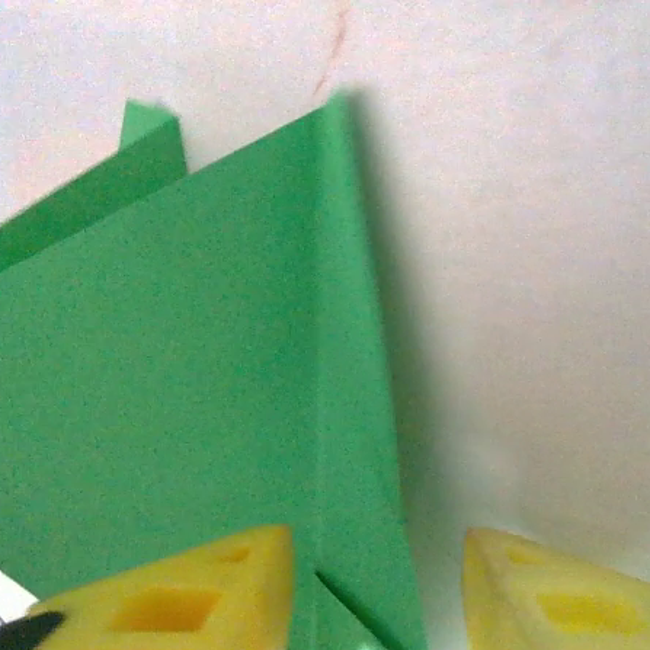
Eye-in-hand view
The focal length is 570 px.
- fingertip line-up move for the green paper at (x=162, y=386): left by 5.1 cm, then up by 0.5 cm
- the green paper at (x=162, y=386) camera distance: 13.3 cm
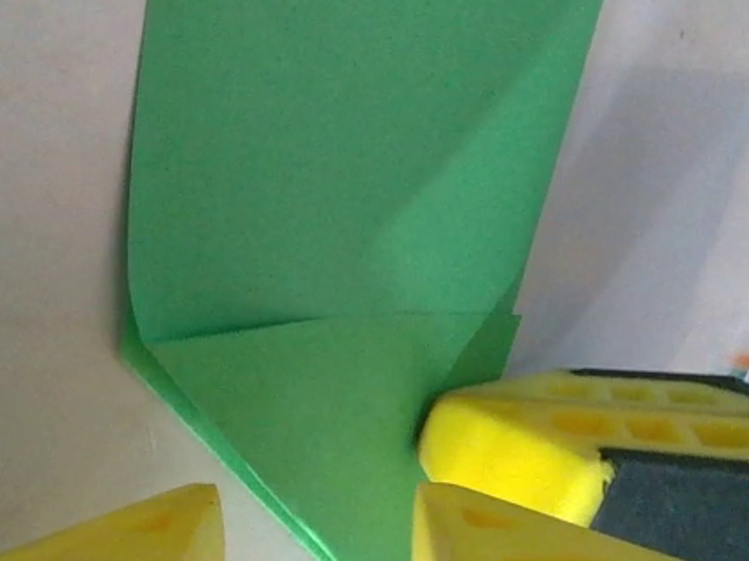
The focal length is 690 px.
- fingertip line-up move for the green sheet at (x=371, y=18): right by 0.8 cm, then up by 6.1 cm
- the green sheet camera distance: 10.1 cm
